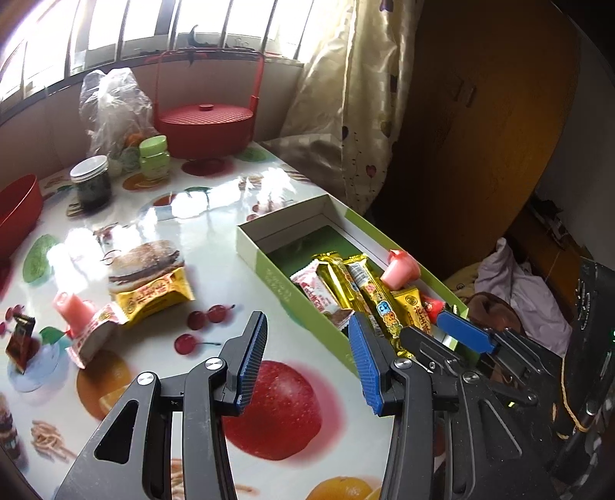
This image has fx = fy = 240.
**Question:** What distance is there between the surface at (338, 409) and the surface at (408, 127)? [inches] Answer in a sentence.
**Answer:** The distance separating the surface at (338, 409) and the surface at (408, 127) is roughly 36.7 in.

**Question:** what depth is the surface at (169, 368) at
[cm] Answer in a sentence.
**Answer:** Relative to the camera, the surface at (169, 368) sits at a depth of 15.6 cm.

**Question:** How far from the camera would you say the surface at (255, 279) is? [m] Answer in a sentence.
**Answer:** The distance from the camera to the surface at (255, 279) is 0.239 m.

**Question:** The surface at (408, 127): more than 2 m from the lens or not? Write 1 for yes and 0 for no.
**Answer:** 0

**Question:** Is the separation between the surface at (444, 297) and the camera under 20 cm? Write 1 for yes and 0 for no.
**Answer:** 0

